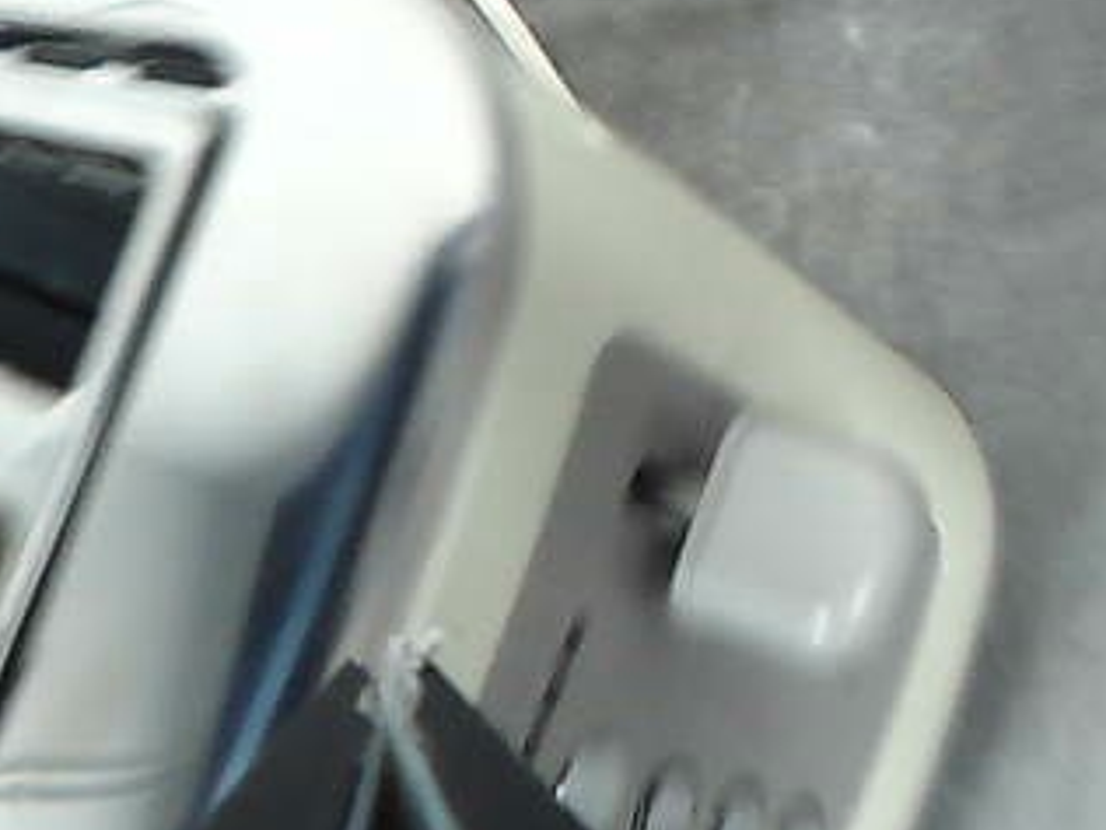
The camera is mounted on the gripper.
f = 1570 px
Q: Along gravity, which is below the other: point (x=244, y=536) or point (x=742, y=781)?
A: Point (x=742, y=781).
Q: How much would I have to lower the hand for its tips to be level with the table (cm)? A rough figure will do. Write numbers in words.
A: Twenty centimetres.
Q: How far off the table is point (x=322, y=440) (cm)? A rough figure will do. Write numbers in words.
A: Eighteen centimetres.
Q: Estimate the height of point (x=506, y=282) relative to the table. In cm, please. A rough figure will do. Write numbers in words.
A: Eighteen centimetres.
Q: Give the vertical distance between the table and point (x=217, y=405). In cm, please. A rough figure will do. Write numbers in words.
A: Nineteen centimetres.
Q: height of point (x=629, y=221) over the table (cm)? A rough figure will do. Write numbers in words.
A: Sixteen centimetres.
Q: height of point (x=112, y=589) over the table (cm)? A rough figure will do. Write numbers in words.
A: Nineteen centimetres.
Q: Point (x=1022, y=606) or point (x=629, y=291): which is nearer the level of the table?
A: Point (x=1022, y=606).
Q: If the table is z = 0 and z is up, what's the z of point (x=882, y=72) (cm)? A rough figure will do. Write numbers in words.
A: Zero centimetres.
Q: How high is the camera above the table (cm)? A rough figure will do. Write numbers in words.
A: Thirty centimetres.
